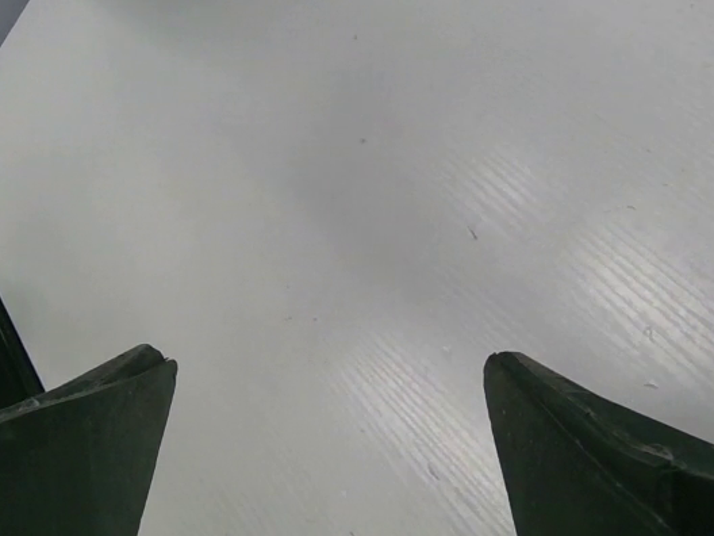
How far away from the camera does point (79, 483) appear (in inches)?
3.71

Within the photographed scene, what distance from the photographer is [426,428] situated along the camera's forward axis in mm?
297

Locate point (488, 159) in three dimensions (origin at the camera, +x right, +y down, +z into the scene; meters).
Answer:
(0.069, -0.057, 0.310)

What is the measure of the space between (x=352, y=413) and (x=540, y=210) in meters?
0.14

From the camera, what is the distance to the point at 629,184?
0.28 m

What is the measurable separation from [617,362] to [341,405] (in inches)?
5.60

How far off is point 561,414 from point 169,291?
0.34m

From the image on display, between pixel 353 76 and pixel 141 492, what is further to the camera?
pixel 353 76

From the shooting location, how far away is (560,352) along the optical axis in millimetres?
274

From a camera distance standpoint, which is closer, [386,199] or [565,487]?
[565,487]

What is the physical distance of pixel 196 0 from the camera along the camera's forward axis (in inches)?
17.53

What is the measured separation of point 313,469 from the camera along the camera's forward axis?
32.2 centimetres

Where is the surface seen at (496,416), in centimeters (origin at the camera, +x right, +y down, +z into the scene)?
(3.3, 3.6, 14.0)

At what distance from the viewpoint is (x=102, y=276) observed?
436 mm

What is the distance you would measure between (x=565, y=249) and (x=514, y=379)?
0.17 m

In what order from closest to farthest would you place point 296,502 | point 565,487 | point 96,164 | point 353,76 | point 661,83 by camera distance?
point 565,487, point 661,83, point 296,502, point 353,76, point 96,164

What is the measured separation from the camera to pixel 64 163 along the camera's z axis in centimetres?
48.7

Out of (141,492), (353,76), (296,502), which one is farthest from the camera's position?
(353,76)

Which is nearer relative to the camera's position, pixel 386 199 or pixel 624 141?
pixel 624 141

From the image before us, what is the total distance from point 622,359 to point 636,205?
0.233 ft

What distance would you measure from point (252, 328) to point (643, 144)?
0.772ft

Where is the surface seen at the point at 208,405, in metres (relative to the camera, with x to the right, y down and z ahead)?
(-0.094, 0.087, 0.365)

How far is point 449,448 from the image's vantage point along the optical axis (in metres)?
0.29
